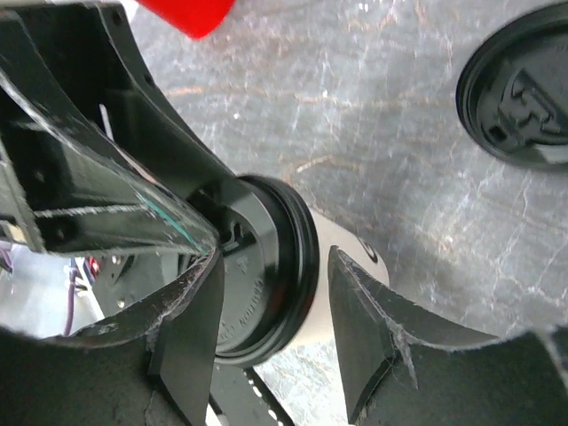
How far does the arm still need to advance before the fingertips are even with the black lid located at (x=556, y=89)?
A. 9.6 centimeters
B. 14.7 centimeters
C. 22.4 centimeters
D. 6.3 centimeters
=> A
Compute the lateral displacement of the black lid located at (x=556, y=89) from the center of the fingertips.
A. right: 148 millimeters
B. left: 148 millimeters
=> A
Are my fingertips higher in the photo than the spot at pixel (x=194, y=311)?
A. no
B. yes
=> B
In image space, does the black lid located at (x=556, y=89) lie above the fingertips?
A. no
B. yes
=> B
